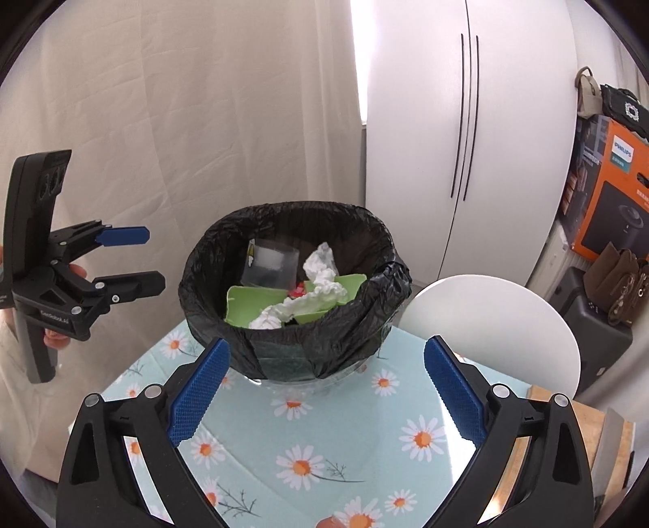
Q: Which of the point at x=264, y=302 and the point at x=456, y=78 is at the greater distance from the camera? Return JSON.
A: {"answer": "point at x=456, y=78"}
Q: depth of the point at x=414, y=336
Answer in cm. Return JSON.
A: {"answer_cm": 37.6}
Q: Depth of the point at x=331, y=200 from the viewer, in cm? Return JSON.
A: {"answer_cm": 106.0}
